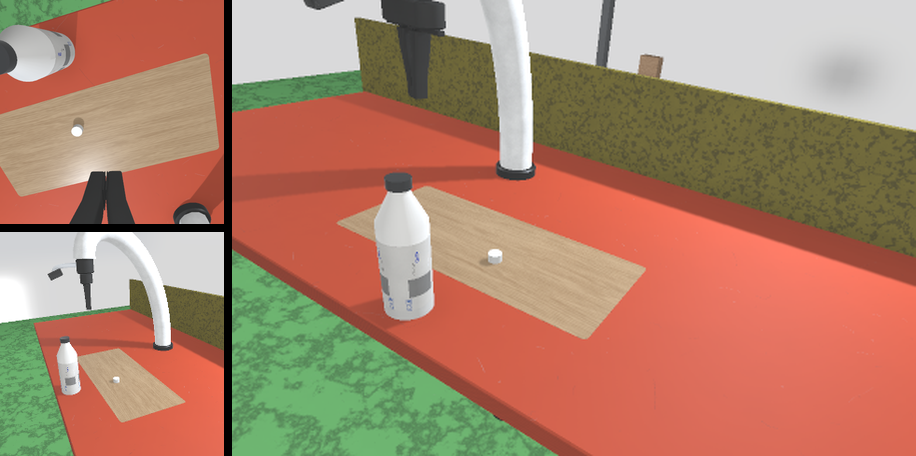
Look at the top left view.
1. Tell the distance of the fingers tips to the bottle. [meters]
0.149m.
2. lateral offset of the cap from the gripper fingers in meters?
0.073m left.
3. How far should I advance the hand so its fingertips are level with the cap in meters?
0.233m.
